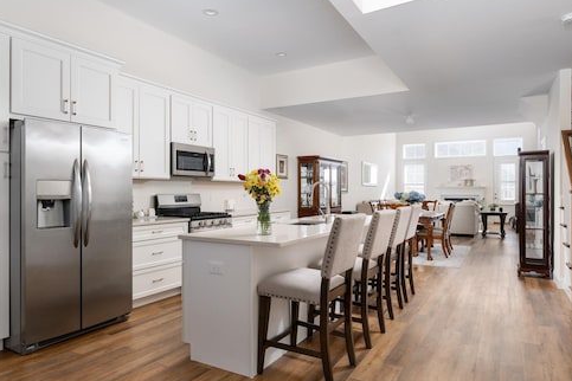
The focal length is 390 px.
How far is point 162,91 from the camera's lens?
166 inches

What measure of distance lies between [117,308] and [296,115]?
14.2 feet

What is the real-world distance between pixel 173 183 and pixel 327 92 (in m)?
2.51

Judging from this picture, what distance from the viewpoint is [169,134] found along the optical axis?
14.2ft

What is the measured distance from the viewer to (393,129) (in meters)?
8.09

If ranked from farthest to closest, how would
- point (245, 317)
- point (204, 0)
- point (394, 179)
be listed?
point (394, 179) > point (204, 0) > point (245, 317)

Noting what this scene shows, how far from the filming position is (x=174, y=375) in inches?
93.2

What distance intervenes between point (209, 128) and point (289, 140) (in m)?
2.30

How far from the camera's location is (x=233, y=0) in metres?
3.68

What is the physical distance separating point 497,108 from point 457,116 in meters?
0.75

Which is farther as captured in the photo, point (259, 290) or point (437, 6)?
point (437, 6)

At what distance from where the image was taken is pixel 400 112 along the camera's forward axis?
6.46 metres

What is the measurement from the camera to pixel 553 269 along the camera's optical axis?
190 inches

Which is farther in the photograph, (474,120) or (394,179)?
(394,179)

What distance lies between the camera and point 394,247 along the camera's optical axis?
3753 mm

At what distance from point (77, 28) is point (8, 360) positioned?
9.18 ft

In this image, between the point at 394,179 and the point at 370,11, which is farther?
the point at 394,179

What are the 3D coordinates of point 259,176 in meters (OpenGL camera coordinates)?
(-0.18, 0.10, -2.71)

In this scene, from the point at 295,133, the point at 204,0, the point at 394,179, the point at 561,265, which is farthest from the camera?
the point at 394,179

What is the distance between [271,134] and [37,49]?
11.7 ft

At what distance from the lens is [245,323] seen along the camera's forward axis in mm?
2349

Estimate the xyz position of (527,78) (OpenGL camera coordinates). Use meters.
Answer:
(2.95, 1.37, -4.66)

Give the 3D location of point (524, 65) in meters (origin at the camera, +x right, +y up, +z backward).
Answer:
(2.62, 1.37, -4.19)
